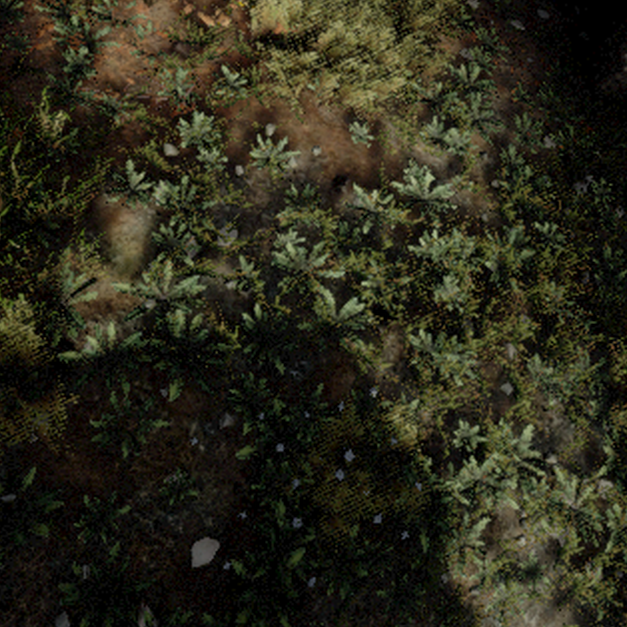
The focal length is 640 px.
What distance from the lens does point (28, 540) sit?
291cm

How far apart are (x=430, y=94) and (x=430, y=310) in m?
1.51

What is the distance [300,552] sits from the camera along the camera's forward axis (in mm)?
3076

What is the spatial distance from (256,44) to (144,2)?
0.70m

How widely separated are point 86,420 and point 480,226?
7.96 ft

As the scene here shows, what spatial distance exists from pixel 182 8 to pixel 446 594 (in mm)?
3598

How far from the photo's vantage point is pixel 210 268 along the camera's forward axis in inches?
129

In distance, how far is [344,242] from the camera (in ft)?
11.6

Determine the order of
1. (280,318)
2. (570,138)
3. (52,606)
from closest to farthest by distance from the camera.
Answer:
1. (52,606)
2. (280,318)
3. (570,138)

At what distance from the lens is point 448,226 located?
3.75m

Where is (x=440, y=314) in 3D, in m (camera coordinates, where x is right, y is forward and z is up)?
(0.71, 3.50, 0.02)

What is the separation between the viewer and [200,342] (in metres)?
3.22

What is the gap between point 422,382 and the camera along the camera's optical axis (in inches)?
135

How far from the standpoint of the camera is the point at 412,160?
3.91 m

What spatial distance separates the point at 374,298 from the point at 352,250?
13.2 inches

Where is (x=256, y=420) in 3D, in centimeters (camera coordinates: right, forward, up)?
(-25, 324, -48)

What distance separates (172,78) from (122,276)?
1.23 m

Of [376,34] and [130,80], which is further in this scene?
[376,34]

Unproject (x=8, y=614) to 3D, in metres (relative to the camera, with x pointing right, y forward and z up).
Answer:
(-1.16, 2.87, -1.12)

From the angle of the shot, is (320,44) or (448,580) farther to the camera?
(320,44)

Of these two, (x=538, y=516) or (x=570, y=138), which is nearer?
(x=538, y=516)

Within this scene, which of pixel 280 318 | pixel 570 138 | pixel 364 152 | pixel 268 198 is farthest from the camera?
pixel 570 138

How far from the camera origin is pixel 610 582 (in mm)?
3603
